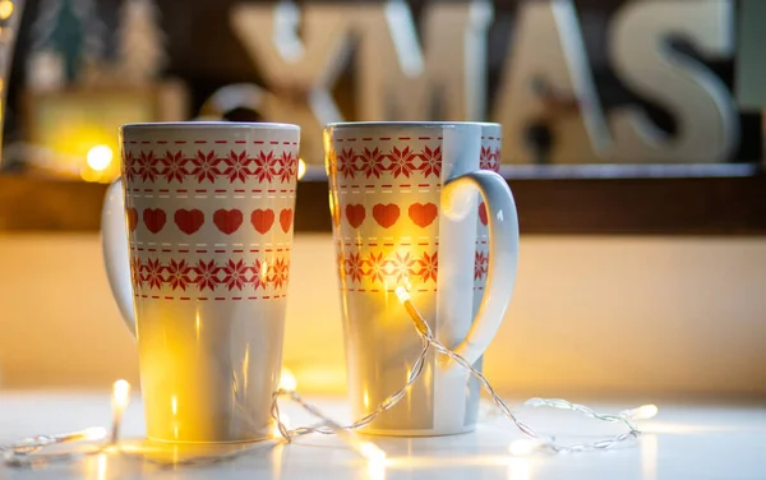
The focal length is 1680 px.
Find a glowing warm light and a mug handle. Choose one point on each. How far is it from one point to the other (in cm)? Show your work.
Glowing warm light: pixel (119, 406), depth: about 83.2 cm
Mug handle: pixel (497, 252), depth: about 76.8 cm
Offset in the image plane: about 19.8 cm
Depth offset = 83.2 - 76.8 = 6.4 cm
Straight-line distance = sqrt(offset in the image plane^2 + depth offset^2) = sqrt(19.8^2 + 6.4^2) = 20.8 cm
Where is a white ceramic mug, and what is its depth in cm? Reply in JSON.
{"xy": [204, 271], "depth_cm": 77.8}
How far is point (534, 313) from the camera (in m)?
1.027
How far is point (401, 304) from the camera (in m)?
0.802
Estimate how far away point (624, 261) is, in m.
1.013
